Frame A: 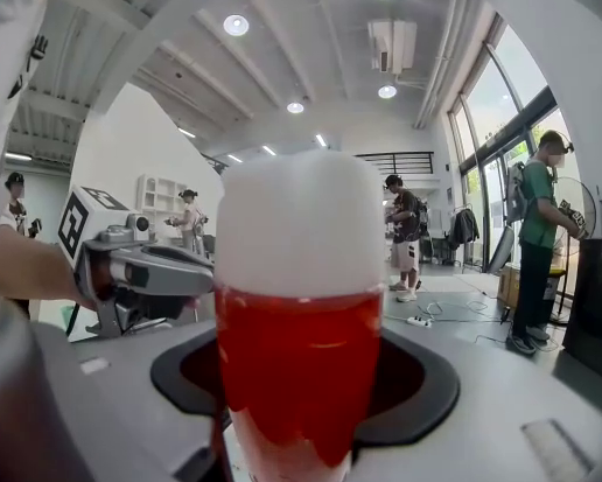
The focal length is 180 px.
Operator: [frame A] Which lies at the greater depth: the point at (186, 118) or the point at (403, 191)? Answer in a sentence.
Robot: The point at (186, 118) is deeper.
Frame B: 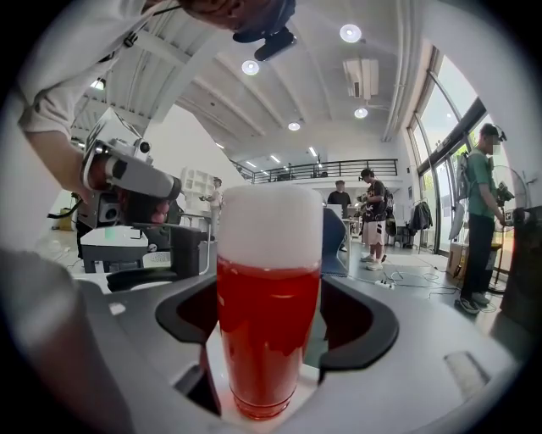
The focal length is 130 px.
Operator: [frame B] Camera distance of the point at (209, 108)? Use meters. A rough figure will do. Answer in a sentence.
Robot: It's 5.2 m away.
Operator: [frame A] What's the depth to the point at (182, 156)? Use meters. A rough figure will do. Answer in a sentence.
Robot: I'd estimate 3.3 m.
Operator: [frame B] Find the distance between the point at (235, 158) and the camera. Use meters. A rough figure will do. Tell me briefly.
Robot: Somewhere near 9.1 m.
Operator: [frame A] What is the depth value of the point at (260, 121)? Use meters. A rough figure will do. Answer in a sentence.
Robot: I'd say 6.7 m.
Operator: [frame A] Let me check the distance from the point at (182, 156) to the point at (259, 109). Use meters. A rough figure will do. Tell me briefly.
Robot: Around 4.8 m, point to point.
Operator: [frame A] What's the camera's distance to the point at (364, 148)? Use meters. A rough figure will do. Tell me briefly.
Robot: Around 5.6 m.
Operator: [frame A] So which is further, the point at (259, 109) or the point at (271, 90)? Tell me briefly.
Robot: The point at (259, 109), by depth.
